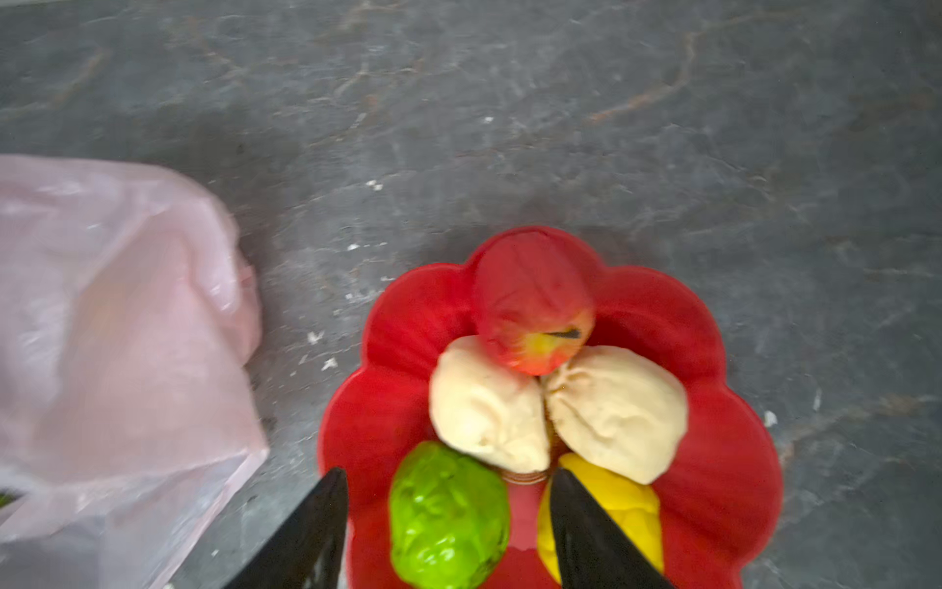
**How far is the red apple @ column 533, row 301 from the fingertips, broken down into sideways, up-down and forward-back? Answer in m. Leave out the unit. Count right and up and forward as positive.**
0.043, 0.010, 0.085

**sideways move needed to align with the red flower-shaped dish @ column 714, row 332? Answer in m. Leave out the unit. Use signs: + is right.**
0.153

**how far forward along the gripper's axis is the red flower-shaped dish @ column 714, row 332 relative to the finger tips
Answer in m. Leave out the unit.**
0.096

